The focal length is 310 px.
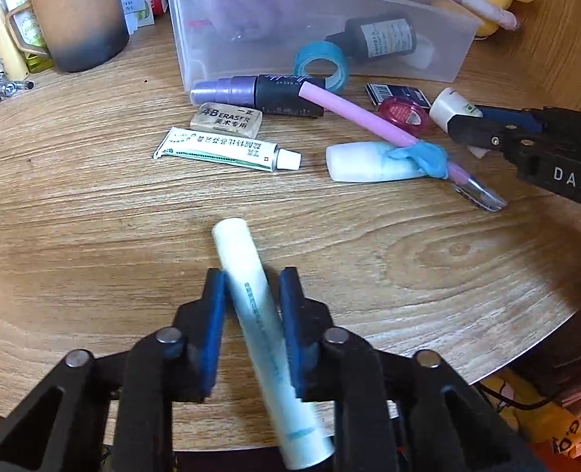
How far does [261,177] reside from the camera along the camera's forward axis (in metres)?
0.162

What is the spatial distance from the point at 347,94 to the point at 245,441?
22.3 centimetres

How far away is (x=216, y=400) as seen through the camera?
10.6 centimetres

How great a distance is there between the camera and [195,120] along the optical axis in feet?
0.545

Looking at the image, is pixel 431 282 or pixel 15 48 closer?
pixel 431 282

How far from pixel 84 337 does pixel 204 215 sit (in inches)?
3.34

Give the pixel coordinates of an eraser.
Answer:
(226,118)

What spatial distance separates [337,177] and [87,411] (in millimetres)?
147

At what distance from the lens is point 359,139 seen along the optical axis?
184mm

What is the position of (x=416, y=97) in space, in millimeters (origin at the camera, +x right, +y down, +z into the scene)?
(102, -104, 205)

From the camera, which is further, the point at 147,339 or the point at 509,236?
the point at 509,236

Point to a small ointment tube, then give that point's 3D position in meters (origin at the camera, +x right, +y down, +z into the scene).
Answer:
(223,151), at (-0.035, -0.045, 0.154)

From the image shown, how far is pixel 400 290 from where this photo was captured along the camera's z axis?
0.446ft

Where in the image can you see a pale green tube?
(254, 317)

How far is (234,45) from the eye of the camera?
0.177 m

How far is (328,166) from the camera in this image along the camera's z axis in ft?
0.520

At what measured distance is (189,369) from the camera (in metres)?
0.071

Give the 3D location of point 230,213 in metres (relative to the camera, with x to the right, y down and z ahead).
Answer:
(-0.030, -0.011, 0.148)

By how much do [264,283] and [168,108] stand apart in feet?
0.477

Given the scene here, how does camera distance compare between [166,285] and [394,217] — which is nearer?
[166,285]
